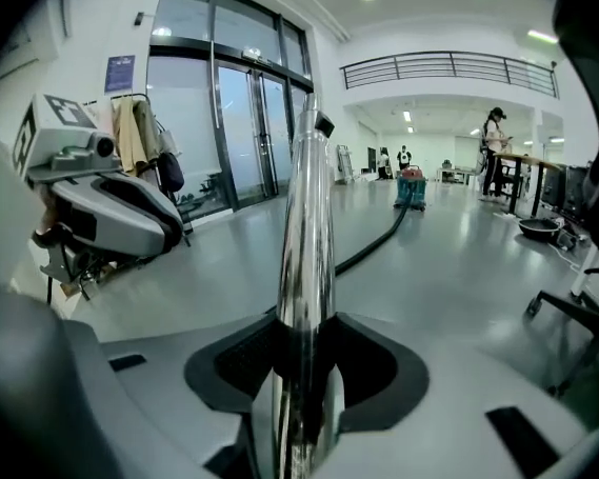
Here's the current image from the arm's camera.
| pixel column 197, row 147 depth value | 182 centimetres |
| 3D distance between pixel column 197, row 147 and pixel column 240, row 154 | 71 centimetres |
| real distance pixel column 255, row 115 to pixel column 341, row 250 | 282 centimetres |
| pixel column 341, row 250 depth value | 96 centimetres |
